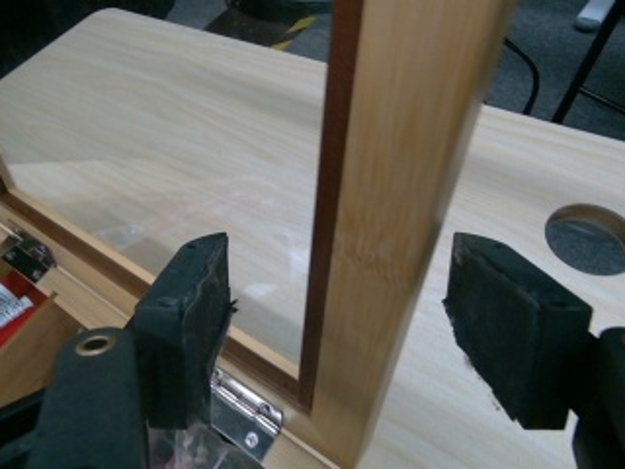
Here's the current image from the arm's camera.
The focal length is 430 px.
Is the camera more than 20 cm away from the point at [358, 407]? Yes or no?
No
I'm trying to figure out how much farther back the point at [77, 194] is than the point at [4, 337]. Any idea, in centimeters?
13.3 cm
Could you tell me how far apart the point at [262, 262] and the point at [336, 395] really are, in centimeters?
16.0 cm
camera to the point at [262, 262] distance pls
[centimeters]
27.2 cm
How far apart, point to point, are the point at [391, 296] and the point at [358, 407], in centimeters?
4.6 cm
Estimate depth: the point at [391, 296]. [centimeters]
8.7 cm
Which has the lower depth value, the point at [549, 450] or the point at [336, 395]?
The point at [336, 395]
